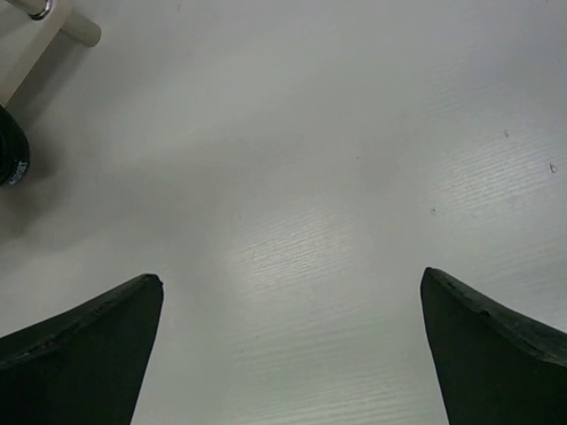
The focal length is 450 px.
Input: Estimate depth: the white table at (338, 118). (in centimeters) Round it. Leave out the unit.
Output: 39
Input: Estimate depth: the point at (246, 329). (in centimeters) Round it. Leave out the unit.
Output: 40
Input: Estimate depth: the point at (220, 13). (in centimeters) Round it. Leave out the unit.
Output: 43
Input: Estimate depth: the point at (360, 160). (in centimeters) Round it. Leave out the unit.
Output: 38
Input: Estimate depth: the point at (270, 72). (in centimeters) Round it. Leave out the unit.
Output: 41
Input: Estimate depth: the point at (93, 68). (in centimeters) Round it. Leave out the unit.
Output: 48
